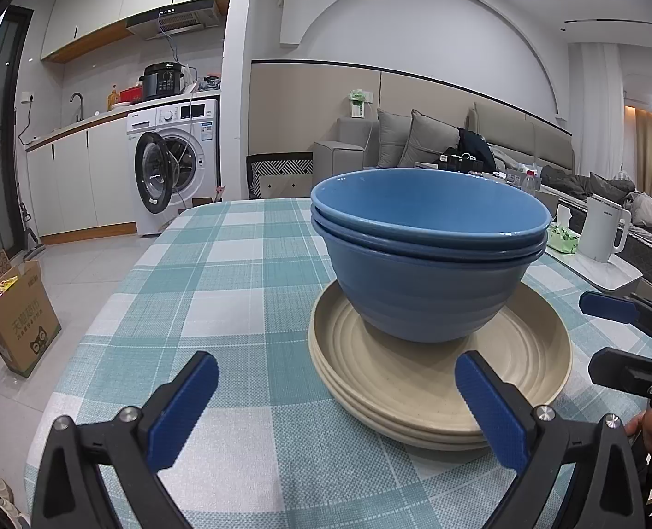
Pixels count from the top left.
Distance of the beige plates at (436, 379) from the lens?
Roughly 16.1 cm from the viewpoint.
Kindly provide the distance between the checked tablecloth at (210, 287) and the beige plates at (436, 379).
Estimated: 23.8 cm.
Out of the surface at (222, 258) and the checked tablecloth at (210, 287), which one is the farther away?
The surface at (222, 258), it's more distant.
Distance from camera: which is greater, the surface at (406, 48) or the surface at (311, 339)?
The surface at (406, 48), I'd say.
